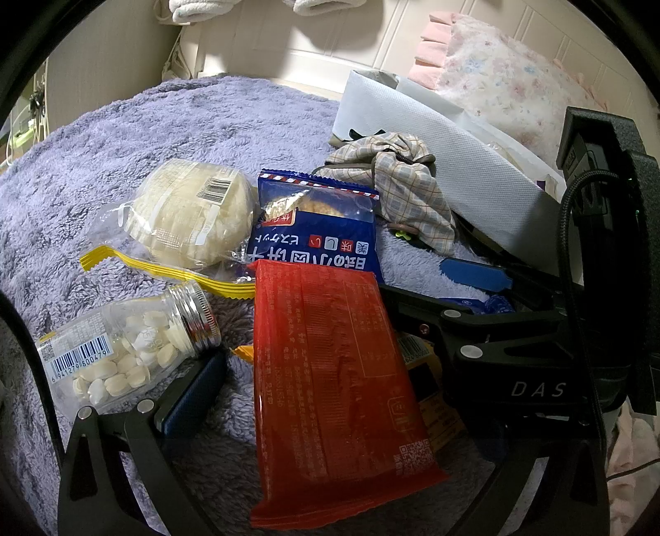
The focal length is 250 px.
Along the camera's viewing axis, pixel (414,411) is 7 centimeters out.
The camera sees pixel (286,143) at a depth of 23 centimeters.
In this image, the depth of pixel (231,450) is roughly 8 centimeters.
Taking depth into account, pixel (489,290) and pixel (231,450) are 19 centimeters apart.
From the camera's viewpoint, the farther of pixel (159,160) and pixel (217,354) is pixel (159,160).
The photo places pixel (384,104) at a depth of 16 centimeters.
